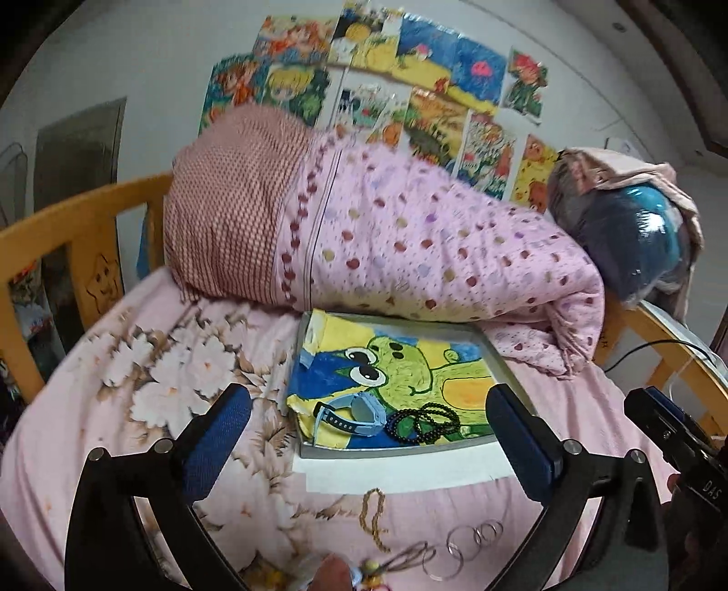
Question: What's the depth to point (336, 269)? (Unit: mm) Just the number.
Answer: 418

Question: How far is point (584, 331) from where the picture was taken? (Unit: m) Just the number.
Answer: 0.460

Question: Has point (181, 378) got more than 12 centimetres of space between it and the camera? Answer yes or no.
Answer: Yes

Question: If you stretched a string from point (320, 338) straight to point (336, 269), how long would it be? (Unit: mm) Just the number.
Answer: 113

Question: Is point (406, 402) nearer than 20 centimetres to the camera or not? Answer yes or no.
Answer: No

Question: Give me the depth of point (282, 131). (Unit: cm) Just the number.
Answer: 45.8

